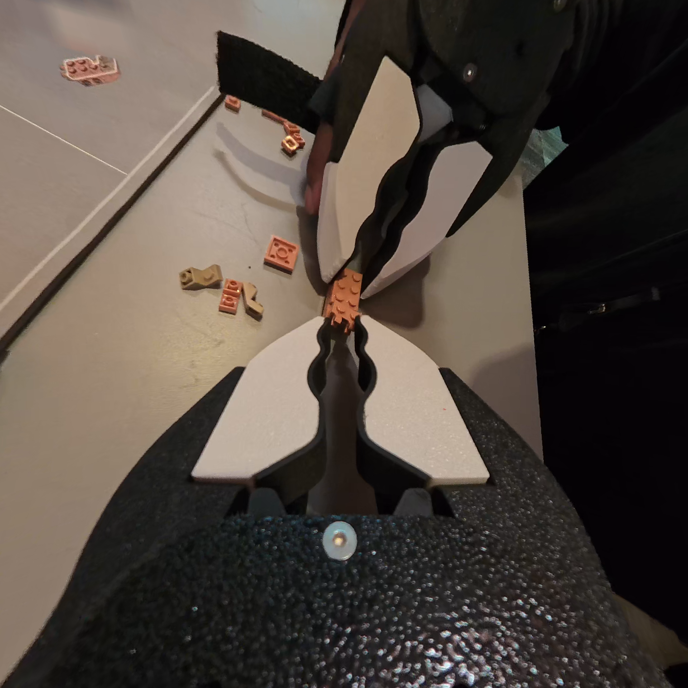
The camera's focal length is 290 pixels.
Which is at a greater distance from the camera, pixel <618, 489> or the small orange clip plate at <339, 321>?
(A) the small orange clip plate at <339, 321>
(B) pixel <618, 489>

B

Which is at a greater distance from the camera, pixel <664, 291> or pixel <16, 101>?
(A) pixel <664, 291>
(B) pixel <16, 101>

A

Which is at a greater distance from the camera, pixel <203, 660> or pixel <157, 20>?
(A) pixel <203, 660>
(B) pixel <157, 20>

B

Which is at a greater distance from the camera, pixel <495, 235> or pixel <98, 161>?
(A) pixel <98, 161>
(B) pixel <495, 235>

B

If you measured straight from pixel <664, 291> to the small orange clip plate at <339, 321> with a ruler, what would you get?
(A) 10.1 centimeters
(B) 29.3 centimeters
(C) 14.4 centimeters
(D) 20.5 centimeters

D

